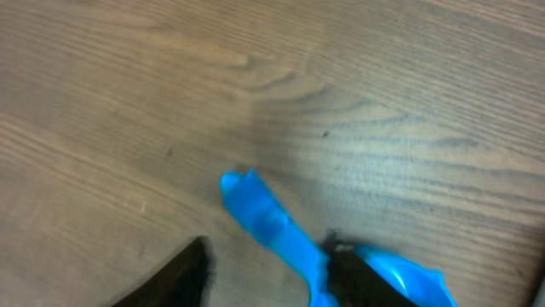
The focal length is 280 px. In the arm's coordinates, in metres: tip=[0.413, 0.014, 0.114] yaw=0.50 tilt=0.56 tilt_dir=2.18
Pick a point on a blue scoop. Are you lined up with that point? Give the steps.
Blue scoop: pixel (252, 205)
Going straight down, the gripper lands at: (282, 213)
Gap right in the image: about -0.023 m
Gap up in the image: about 0.007 m
Image right, in the arm's axes = (cos(yaw), sin(yaw)) = (cos(0.50), sin(0.50)) = (0.878, 0.479)
Image up, in the arm's axes = (-sin(yaw), cos(yaw)) = (-0.479, 0.878)
Move = gap right * image right + gap up * image up = -0.023 * (0.878, 0.479) + 0.007 * (-0.479, 0.878) = (-0.024, -0.005) m
Goal = tip + move = (0.413, 0.014) + (-0.024, -0.005) = (0.389, 0.009) m
Distance to move = sqrt((-0.024)^2 + (-0.005)^2) = 0.025 m
Lined up (within 0.02 m)? 0.025 >= 0.02, so no
